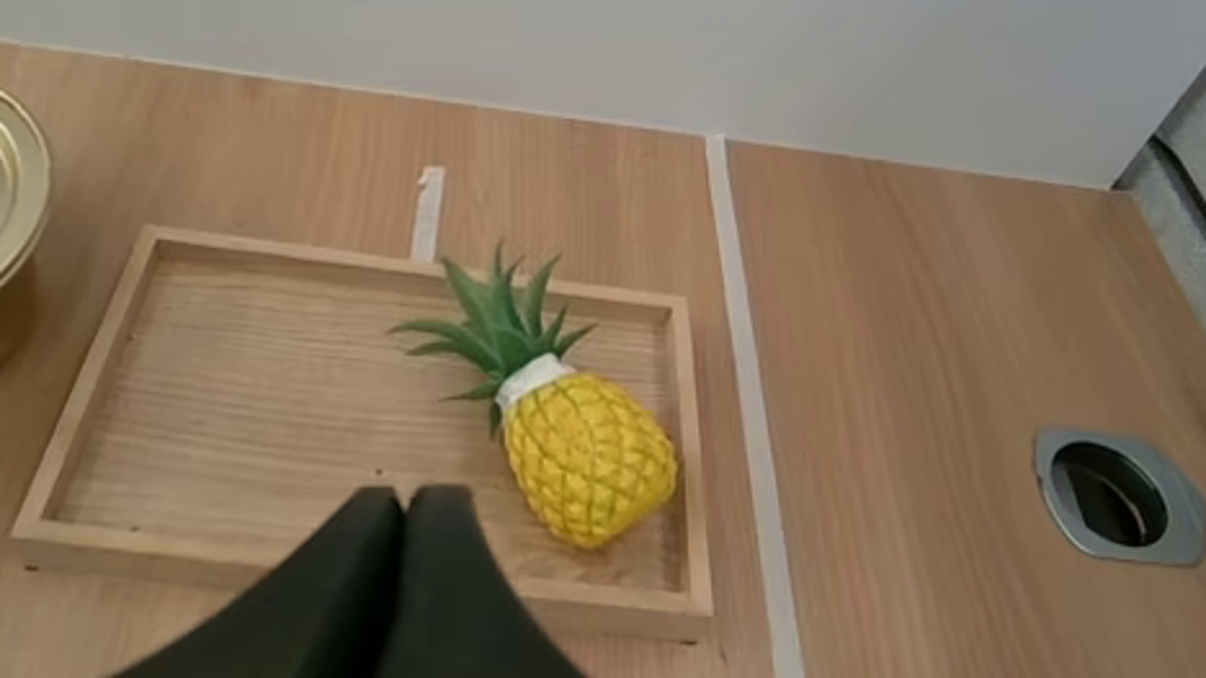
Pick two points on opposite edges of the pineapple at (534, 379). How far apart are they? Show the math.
True size ≈ 12.7 cm
Endpoints: (452, 264), (635, 520)
Apparent size = √((635 - 452)² + (520 - 264)²) = 315 px
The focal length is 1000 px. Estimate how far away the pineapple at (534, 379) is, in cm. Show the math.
Depth = focal length × true size / apparent size = 1000 × 12.7 / 315 = 40.3 cm
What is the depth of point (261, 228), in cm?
50.7
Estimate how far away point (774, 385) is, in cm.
48.5
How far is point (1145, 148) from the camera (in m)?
0.609
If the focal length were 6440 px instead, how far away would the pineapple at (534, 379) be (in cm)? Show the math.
Depth = focal length × true size / apparent size = 6440 × 12.7 / 315 = 259.6 cm
